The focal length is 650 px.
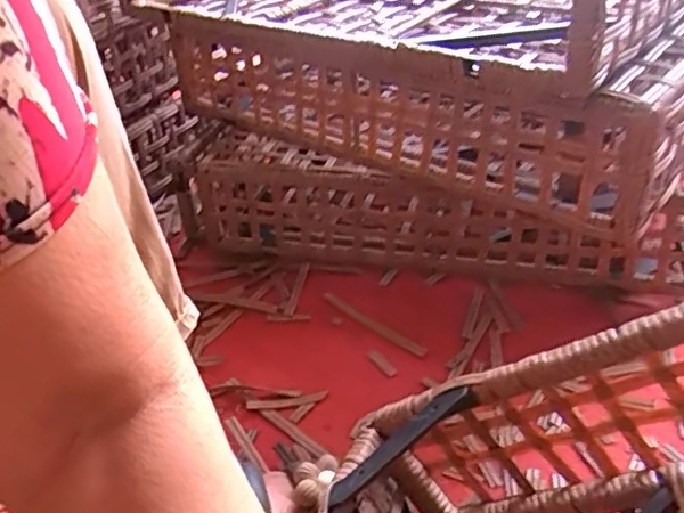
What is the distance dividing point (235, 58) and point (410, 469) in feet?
1.74

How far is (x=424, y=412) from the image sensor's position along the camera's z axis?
1.608 feet

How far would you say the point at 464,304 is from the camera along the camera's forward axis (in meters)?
0.81

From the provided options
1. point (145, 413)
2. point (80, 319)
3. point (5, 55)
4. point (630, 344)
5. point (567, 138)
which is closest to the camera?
point (5, 55)

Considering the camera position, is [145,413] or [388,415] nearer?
[145,413]

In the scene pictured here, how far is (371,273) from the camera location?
867 mm

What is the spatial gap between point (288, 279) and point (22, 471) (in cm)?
66.3

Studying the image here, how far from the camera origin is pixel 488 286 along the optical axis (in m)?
0.83

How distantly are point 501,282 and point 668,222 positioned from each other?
0.658 feet

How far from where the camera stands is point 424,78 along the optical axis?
62.6 centimetres

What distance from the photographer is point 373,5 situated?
2.587 feet

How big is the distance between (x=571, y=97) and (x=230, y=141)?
1.631 ft

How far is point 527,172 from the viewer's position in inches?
28.60

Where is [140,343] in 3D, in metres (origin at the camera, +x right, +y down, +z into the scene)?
(-0.071, 0.031, 0.232)

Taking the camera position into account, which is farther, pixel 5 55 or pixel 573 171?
pixel 573 171

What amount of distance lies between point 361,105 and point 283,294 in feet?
0.94

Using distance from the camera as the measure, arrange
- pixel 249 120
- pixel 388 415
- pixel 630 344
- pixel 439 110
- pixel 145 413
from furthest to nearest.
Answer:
pixel 249 120
pixel 439 110
pixel 388 415
pixel 630 344
pixel 145 413

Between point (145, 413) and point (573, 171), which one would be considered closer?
point (145, 413)

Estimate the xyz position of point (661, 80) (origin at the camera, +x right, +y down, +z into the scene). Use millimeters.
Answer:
(277, -153, 568)

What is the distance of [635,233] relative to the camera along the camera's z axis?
593 millimetres

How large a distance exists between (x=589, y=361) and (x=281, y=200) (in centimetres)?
50.9

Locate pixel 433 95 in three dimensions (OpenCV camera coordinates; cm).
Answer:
(8.9, -15.8, 63.6)

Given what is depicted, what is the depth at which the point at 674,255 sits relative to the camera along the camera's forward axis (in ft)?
2.52
